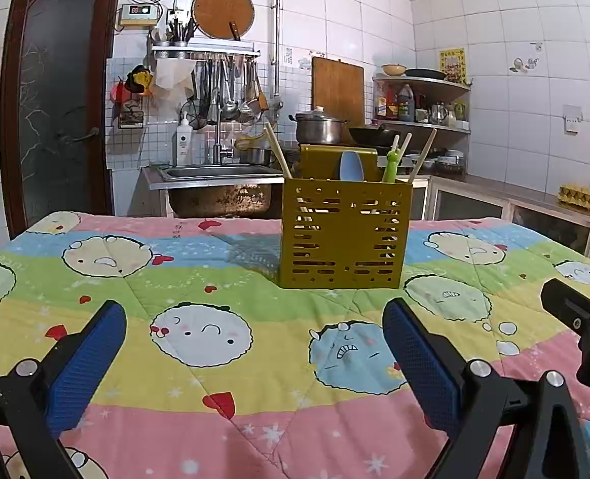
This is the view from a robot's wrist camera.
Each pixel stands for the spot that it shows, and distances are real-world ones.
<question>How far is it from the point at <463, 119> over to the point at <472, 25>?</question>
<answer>approximately 76.0 cm</answer>
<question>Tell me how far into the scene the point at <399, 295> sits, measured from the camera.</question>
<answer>approximately 35.3 cm</answer>
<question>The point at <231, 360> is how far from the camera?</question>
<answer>approximately 23.9 cm</answer>
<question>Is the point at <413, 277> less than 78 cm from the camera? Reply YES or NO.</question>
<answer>YES</answer>
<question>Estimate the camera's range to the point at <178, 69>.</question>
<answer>approximately 126.4 cm</answer>
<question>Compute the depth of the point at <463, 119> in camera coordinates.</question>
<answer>approximately 191.1 cm</answer>
